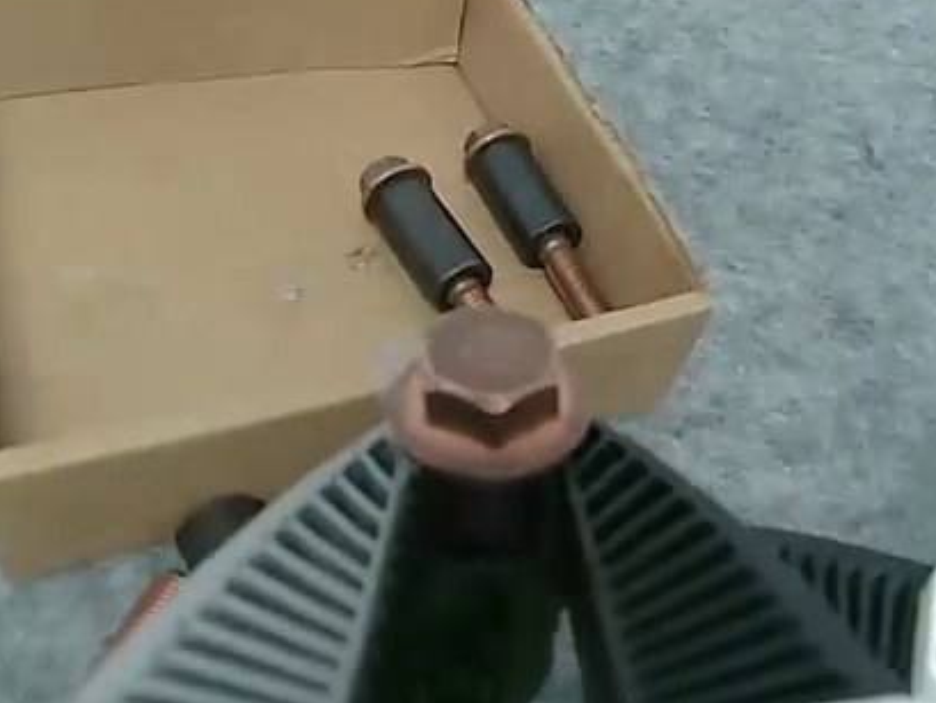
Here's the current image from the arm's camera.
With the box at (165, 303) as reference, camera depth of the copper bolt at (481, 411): closer.
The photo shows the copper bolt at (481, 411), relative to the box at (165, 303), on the right.
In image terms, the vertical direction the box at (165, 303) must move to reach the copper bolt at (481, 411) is down.
